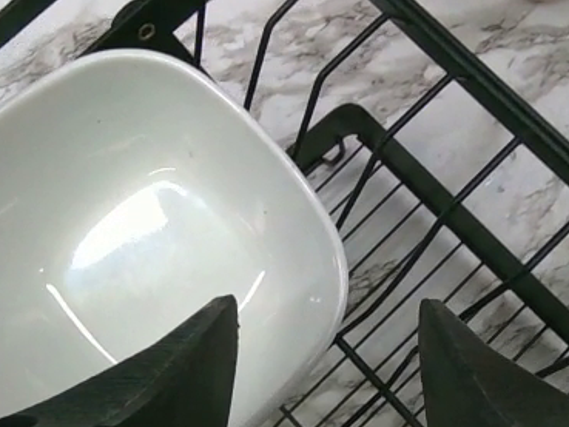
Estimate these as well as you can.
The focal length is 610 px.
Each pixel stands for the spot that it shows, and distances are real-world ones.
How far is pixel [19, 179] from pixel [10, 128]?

1.5 cm

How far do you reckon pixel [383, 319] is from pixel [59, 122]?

26.1 cm

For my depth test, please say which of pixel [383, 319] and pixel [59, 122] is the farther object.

pixel [383, 319]

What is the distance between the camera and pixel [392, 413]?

37.0 cm

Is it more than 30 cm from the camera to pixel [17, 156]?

no

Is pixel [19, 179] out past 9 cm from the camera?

yes

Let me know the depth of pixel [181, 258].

18.3 cm

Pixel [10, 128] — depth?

16.4 cm

